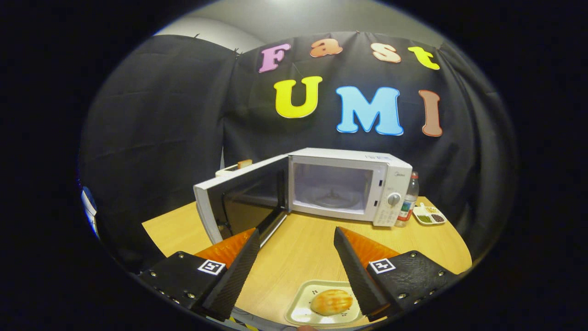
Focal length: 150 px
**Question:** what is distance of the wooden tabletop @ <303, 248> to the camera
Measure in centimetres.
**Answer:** Somewhere near 34.9 centimetres.

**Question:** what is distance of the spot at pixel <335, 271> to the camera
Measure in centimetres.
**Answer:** Somewhere near 26.4 centimetres.

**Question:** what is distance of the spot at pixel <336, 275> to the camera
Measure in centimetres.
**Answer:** Somewhere near 25.0 centimetres.

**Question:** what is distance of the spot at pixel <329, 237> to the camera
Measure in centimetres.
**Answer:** Somewhere near 39.0 centimetres.

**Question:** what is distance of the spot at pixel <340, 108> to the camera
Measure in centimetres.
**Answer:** Somewhere near 70.9 centimetres.

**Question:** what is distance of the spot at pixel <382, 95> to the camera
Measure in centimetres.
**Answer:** Somewhere near 57.7 centimetres.

